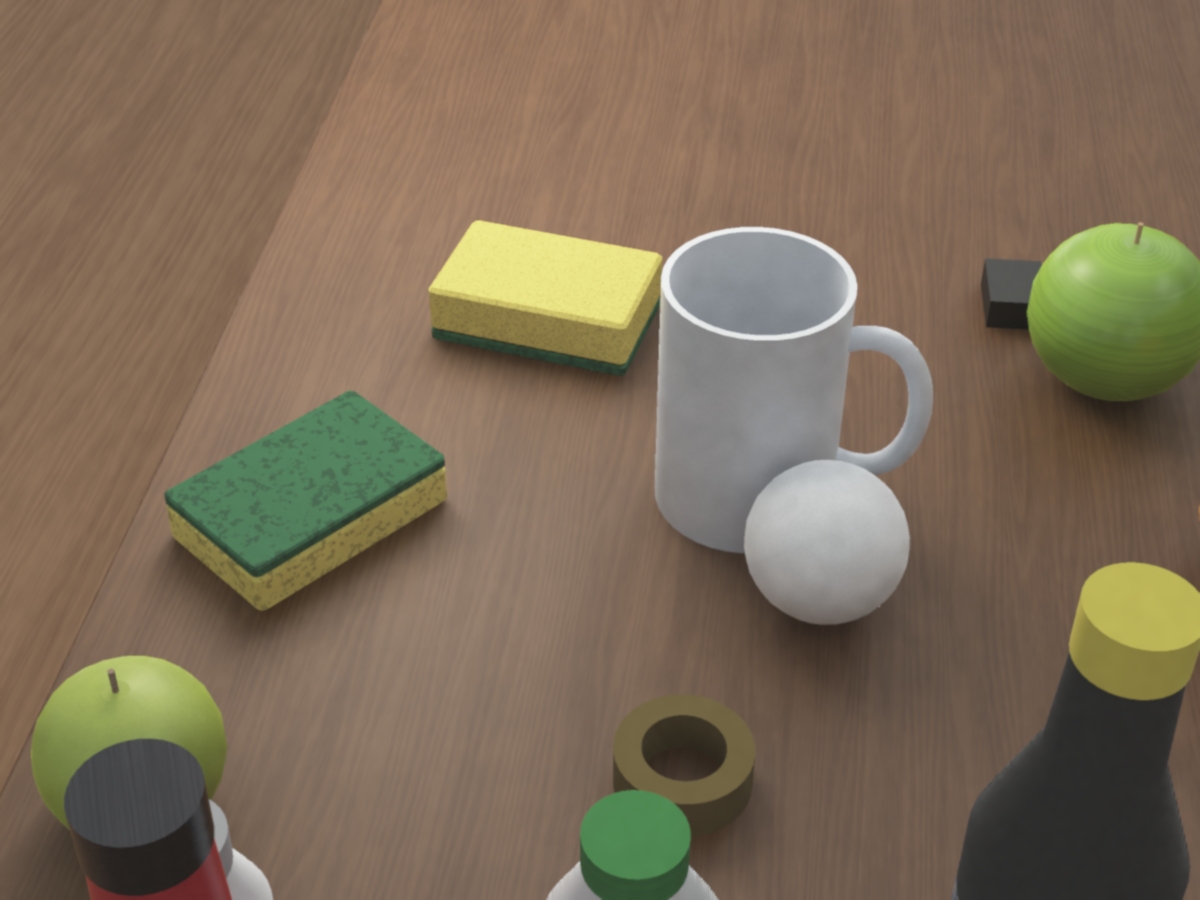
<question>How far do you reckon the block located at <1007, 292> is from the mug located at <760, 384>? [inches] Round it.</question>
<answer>About 9in.</answer>
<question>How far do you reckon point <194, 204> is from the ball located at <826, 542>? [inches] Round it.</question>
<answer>About 64in.</answer>
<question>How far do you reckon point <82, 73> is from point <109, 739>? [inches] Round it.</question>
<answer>About 78in.</answer>
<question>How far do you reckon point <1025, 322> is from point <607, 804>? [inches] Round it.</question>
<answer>About 19in.</answer>
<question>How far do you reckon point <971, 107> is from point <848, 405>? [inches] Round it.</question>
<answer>About 12in.</answer>
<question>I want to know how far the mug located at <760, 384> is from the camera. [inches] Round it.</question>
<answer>About 29in.</answer>
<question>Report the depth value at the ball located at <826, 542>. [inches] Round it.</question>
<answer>About 28in.</answer>
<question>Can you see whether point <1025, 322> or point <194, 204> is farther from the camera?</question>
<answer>Point <194, 204>.</answer>
